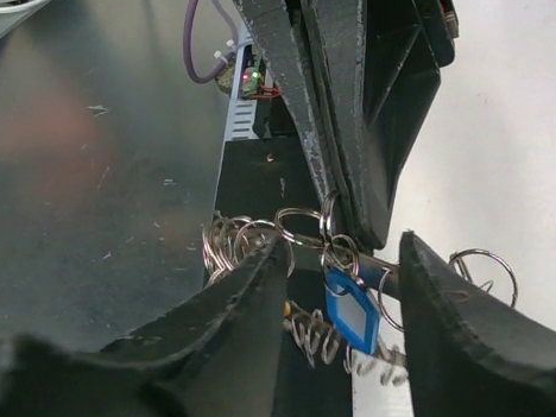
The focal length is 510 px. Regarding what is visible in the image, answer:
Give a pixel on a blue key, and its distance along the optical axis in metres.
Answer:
(351, 313), 0.165 metres

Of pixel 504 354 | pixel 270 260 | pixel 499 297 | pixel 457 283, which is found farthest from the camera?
pixel 499 297

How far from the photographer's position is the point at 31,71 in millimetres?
642

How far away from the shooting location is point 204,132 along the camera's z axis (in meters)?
0.546

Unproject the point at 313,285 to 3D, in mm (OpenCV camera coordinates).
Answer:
(31, 65, 435)

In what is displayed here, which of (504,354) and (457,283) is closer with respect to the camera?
(504,354)

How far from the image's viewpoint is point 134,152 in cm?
54.8

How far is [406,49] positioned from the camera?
16.8 centimetres

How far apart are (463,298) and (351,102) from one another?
0.237ft

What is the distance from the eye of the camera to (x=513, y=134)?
474 millimetres

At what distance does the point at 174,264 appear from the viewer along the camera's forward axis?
1.546 feet

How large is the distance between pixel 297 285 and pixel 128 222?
176mm

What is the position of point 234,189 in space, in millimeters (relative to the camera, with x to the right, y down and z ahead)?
(-39, -19, 501)

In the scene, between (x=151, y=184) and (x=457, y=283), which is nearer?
(x=457, y=283)

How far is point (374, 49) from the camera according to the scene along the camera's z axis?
0.169 m

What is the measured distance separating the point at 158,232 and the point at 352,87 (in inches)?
14.79

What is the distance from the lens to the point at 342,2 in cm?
13.8

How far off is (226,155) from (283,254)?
0.401m
